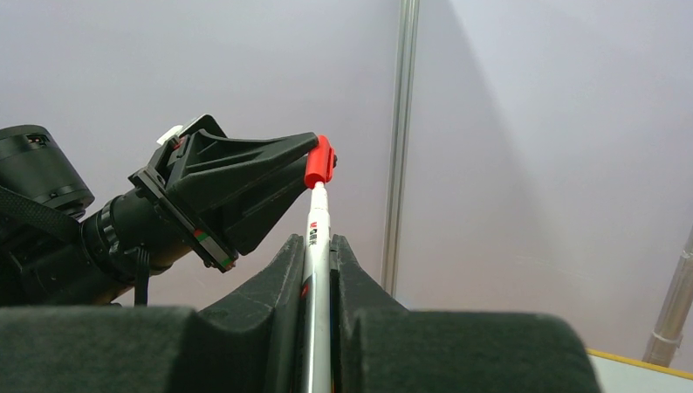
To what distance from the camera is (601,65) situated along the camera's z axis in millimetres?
615

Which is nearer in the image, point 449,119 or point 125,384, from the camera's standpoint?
point 125,384

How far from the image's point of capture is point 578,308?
2.239 ft

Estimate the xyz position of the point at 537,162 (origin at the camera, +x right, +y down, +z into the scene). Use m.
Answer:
(0.357, -0.063, 0.713)

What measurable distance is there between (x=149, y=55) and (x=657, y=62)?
0.796m

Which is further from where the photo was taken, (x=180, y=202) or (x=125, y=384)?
(x=180, y=202)

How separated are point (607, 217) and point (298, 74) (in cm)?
62.1

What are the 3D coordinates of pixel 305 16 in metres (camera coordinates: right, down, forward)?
(-0.085, -0.367, 0.757)

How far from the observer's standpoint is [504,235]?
77.4 cm

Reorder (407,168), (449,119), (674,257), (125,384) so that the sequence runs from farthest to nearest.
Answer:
(407,168), (449,119), (674,257), (125,384)

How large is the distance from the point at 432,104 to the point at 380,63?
0.156 m

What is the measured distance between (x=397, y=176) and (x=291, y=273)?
87.2cm

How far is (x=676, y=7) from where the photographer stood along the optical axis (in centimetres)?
54.2

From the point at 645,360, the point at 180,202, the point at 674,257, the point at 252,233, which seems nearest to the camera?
the point at 180,202

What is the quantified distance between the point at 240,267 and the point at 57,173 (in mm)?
535

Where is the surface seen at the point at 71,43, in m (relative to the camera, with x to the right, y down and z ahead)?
(-0.435, -0.242, 0.572)

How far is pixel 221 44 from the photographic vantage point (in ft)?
2.212

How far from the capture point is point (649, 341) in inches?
17.82

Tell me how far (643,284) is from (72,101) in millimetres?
964

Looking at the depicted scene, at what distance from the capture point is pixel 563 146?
67.6 centimetres

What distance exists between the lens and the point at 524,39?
704 mm

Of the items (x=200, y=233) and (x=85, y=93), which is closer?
(x=200, y=233)

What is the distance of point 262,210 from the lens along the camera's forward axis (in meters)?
0.221
